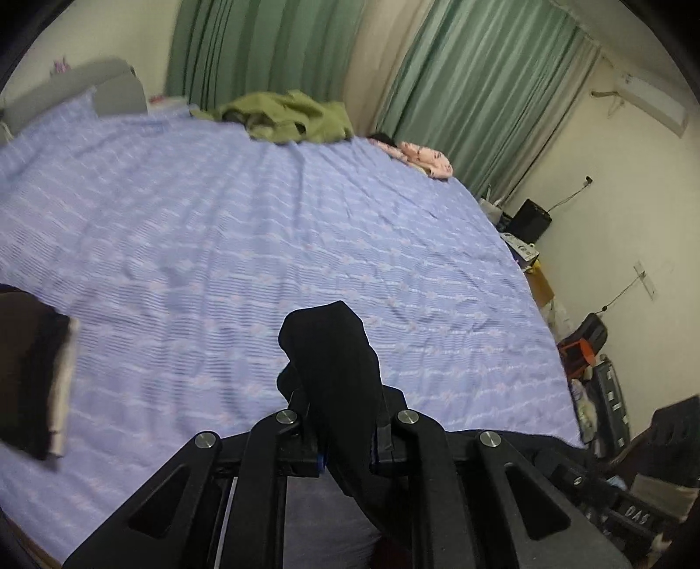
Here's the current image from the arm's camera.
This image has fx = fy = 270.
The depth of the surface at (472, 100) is 1535 mm.
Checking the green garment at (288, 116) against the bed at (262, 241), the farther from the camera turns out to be the green garment.
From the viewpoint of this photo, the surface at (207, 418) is 311 mm away.
